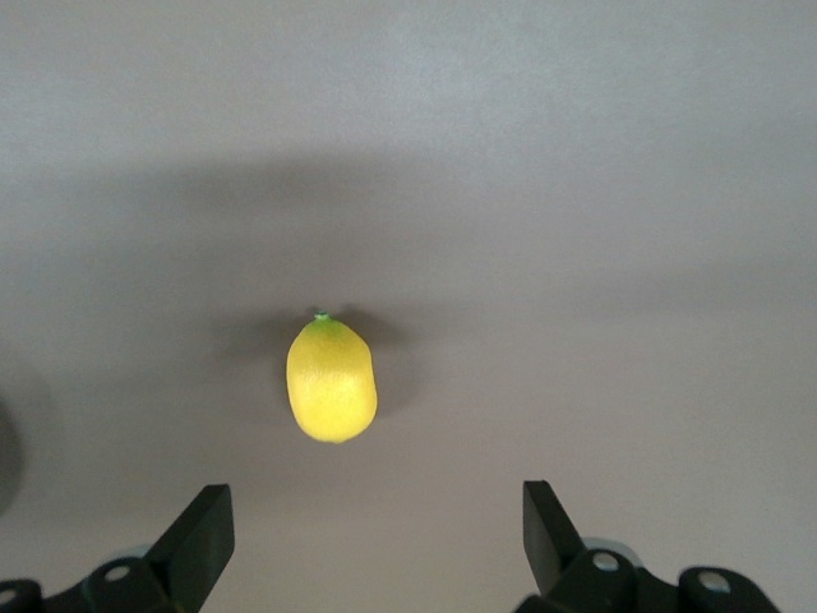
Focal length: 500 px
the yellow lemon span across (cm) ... 5.7
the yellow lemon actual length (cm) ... 8.9
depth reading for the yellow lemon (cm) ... 31.4
